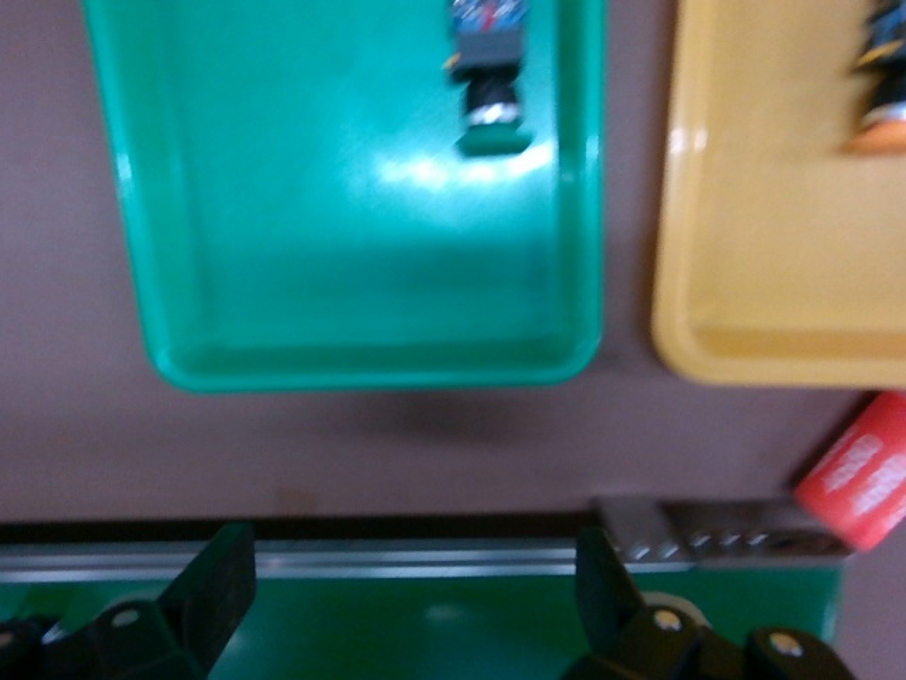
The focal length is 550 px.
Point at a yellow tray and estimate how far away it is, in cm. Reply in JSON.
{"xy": [782, 286], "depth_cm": 30.3}
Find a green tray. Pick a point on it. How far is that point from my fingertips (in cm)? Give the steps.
Where the fingertips would meet: at (420, 541), depth ≈ 16.4 cm
Green tray: at (322, 247), depth ≈ 30.9 cm
Forward = object depth - fingertip depth = 30.9 - 16.4 = 14.5 cm
Right of the fingertips ≈ -6.5 cm
Down from the fingertips ≈ -11.3 cm
Straight-line distance = √(forward² + right² + down²) = √(14.5² + (-6.5)² + (-11.3)²) = 19.5 cm
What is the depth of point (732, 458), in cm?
32.9
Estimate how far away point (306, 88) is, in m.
0.289
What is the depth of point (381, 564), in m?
0.286
